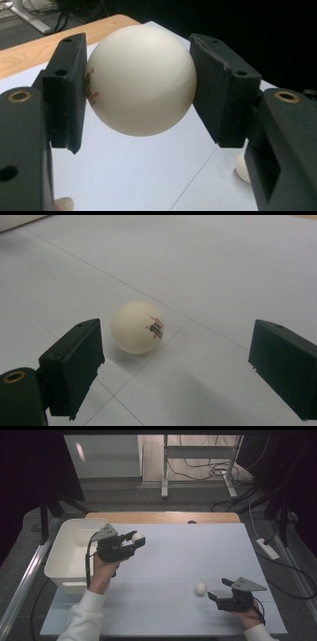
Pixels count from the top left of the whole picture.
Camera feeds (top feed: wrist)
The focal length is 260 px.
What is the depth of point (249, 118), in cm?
8.2
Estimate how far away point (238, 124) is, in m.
0.086
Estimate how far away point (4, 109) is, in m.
0.071
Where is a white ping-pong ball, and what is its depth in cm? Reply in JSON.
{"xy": [141, 78], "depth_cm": 9.5}
